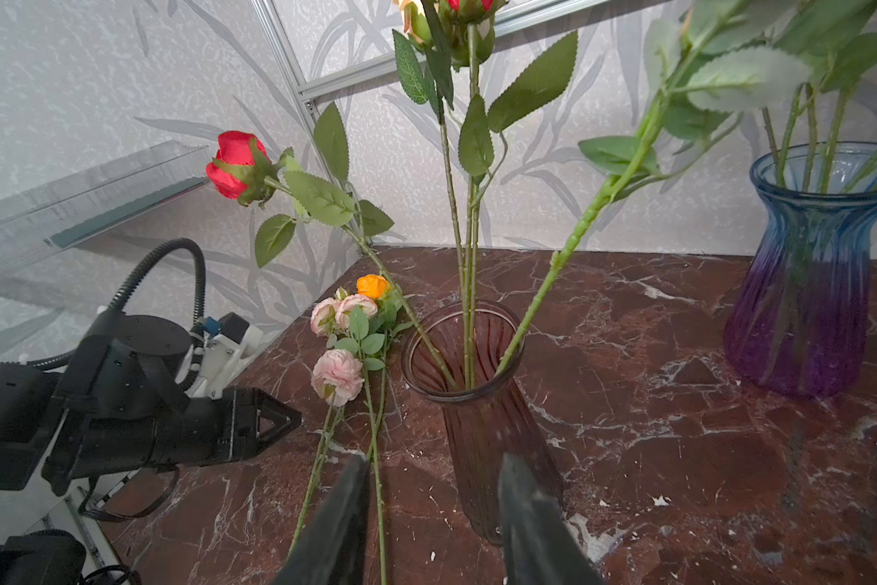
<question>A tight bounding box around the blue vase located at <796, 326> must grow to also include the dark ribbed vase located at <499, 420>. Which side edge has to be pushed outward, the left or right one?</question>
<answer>left</answer>
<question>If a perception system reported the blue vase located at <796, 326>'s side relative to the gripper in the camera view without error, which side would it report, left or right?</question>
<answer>right</answer>
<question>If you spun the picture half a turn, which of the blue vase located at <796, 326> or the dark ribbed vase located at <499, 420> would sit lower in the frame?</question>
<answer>the blue vase</answer>
